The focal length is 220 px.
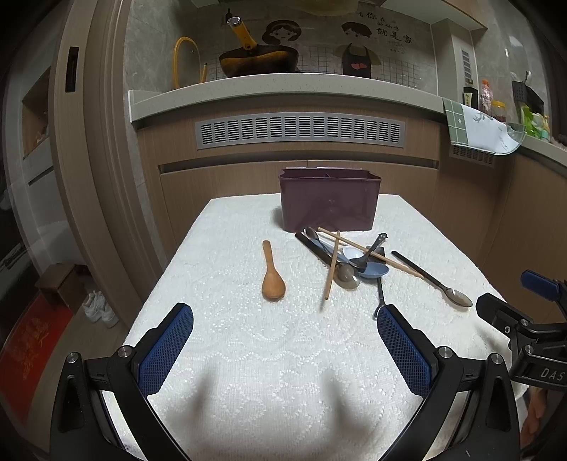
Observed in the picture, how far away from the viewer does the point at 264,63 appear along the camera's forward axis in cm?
55.4

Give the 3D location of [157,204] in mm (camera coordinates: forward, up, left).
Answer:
(616, 114, 409)

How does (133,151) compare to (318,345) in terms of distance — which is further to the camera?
(133,151)

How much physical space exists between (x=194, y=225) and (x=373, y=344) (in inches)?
16.40

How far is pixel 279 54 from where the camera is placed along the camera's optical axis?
530mm

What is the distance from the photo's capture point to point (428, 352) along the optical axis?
0.062 m

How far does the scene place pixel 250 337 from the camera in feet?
0.710

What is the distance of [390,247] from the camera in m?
0.355

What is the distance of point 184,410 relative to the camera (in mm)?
137

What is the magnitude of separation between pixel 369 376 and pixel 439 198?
0.687 metres

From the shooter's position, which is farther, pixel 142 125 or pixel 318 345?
pixel 142 125

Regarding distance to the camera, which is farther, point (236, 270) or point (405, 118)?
point (405, 118)

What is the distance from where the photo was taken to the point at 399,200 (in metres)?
0.552

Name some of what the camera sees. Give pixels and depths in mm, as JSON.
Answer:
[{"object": "table", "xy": [248, 355], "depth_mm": 198}, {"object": "wooden spoon", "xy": [273, 275], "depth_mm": 293}]

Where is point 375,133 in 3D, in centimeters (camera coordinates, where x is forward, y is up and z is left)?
(51.6, 29.6, -25.4)

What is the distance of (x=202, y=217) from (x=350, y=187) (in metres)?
0.332

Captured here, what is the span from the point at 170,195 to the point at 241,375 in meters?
0.590

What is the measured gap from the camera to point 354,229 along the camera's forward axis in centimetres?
40.7
